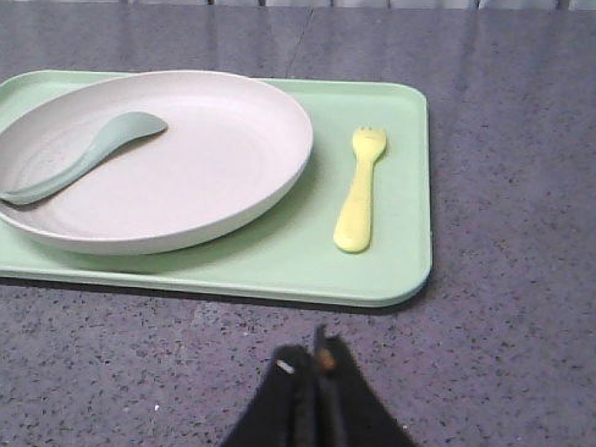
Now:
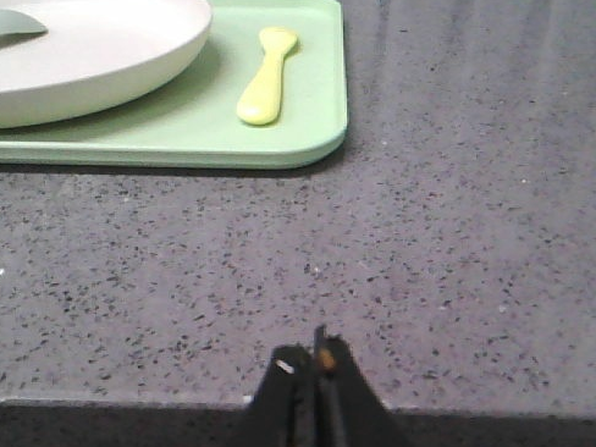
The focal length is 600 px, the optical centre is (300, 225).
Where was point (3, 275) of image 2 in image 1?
[157, 411]
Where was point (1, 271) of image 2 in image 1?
[156, 407]
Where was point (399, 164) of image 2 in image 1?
[476, 304]
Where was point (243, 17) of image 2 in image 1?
[335, 104]
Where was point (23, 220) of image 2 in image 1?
[167, 352]
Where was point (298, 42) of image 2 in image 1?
[387, 145]
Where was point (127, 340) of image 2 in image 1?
out of view
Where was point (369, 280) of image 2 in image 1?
[447, 441]
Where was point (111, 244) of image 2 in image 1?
[237, 384]
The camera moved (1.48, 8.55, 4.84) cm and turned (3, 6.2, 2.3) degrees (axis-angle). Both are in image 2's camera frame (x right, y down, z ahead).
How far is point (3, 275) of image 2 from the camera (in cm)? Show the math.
Match in image 1: (157, 411)
Lens distortion: small
With the camera's turn undone = (157, 411) rotated by (-3, -6.2, -2.3) degrees = (92, 460)
Disparity in y = 460 - 275 = 185 px
Pixels from centre = 460 - 225 = 235 px
Depth = (focal length × move down - pixels from centre × move ahead) / disparity = (600 × 8.55 - 235 × 4.84) / 185 = (5130 - 1137.4) / 185 = 3992.6 / 185 = 21.6 cm
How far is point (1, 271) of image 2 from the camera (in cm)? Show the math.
Match in image 1: (156, 407)
Lens distortion: small
With the camera's turn undone = (156, 407) rotated by (-3, -6.2, -2.3) degrees = (90, 456)
Disparity in y = 456 - 271 = 185 px
Pixels from centre = 456 - 225 = 231 px
Depth = (focal length × move down - pixels from centre × move ahead) / disparity = (600 × 8.55 - 231 × 4.84) / 185 = (5130 - 1118.04) / 185 = 4011.96 / 185 = 21.7 cm
